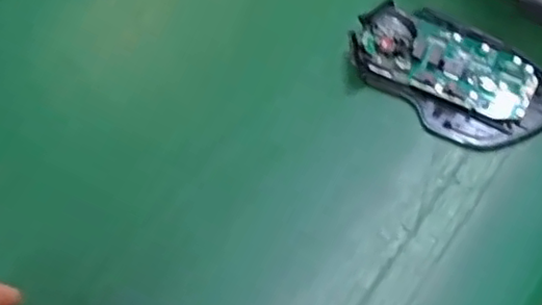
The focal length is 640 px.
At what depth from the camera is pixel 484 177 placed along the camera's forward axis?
32.3 centimetres

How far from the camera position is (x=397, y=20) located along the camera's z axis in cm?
33.9

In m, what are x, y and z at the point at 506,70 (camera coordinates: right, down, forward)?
(0.134, -0.047, 0.346)

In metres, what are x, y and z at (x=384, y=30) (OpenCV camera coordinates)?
(0.064, -0.068, 0.346)

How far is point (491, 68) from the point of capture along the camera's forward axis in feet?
1.142

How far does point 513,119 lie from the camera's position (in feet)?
1.096

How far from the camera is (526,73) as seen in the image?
0.344 meters

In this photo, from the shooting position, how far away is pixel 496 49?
1.170 feet

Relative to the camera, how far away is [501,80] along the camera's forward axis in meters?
0.344

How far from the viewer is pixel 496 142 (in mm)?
331

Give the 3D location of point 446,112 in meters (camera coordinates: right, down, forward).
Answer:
(0.099, -0.022, 0.346)

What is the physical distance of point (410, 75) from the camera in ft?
1.132
